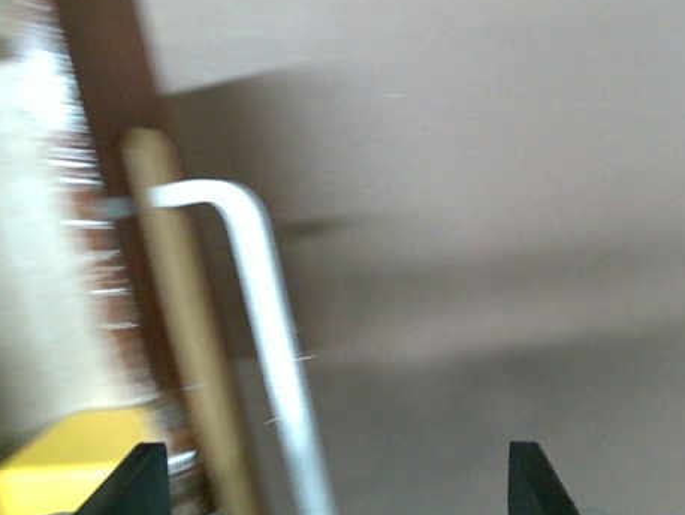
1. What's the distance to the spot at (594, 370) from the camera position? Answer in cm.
34.0
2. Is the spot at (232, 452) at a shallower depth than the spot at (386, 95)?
yes
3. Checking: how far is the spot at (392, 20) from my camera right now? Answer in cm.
31.5
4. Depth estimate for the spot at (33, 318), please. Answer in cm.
30.5
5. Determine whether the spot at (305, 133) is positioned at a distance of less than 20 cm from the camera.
no
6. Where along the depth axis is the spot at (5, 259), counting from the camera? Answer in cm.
30.2
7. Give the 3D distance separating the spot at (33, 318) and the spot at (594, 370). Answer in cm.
31.3
